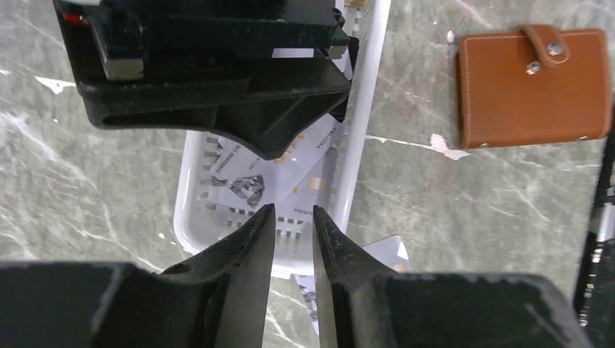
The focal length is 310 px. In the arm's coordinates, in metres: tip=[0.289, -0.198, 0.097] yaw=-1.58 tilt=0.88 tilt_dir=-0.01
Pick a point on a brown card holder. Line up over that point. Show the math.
Brown card holder: at (534, 72)
Going straight down, the gripper lands at: (298, 199)
Gap right in the image ≈ 0.168 m
Gap up in the image ≈ 0.093 m
Image right, in the arm's axes = (cos(yaw), sin(yaw)) = (cos(-1.58), sin(-1.58)) = (-0.009, -1.000)
Image up, in the arm's axes = (-sin(yaw), cos(yaw)) = (1.000, -0.009)
Move = gap right × image right + gap up × image up = 0.168 × (-0.009, -1.000) + 0.093 × (1.000, -0.009) = (0.091, -0.169) m
Goal = tip + move = (0.289, -0.198) + (0.091, -0.169) = (0.380, -0.367) m
Distance to move = √(0.091² + (-0.169)²) = 0.192 m
Lined up before moving (within 0.02 m)? 0.192 ≥ 0.02, so no
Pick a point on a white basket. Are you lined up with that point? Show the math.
White basket: at (206, 221)
Going straight down, the gripper lands at: (298, 199)
Gap right in the image ≈ -0.070 m
Gap up in the image ≈ -0.018 m
Image right, in the arm's axes = (cos(yaw), sin(yaw)) = (cos(-1.58), sin(-1.58)) = (-0.009, -1.000)
Image up, in the arm's axes = (-sin(yaw), cos(yaw)) = (1.000, -0.009)
Move = gap right × image right + gap up × image up = -0.070 × (-0.009, -1.000) + (-0.018) × (1.000, -0.009) = (-0.017, 0.070) m
Goal = tip + move = (0.289, -0.198) + (-0.017, 0.070) = (0.272, -0.128) m
Distance to move = √((-0.017)² + 0.070²) = 0.072 m
Lined up (within 0.02 m)? 0.072 ≥ 0.02, so no
